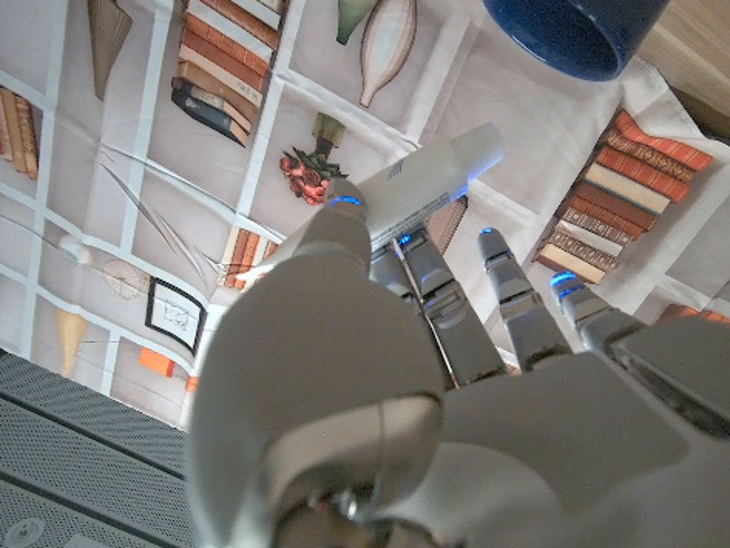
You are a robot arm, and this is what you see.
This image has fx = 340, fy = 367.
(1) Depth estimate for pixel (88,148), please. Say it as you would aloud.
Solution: fifty-seven centimetres
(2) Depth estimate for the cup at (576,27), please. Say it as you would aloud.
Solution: nineteen centimetres
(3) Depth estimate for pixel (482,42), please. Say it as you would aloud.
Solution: forty-two centimetres
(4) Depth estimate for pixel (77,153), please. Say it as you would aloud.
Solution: fifty-eight centimetres
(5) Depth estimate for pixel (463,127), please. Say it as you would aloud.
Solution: forty-five centimetres
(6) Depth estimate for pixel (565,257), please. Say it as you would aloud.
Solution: forty-six centimetres
